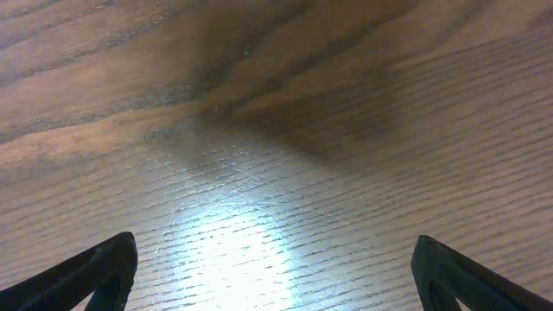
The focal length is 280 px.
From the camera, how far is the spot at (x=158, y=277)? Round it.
15 centimetres
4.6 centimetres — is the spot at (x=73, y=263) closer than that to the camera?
no
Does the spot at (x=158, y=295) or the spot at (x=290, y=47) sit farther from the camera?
the spot at (x=158, y=295)
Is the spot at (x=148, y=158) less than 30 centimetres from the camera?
yes
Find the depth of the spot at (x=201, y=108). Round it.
14 centimetres
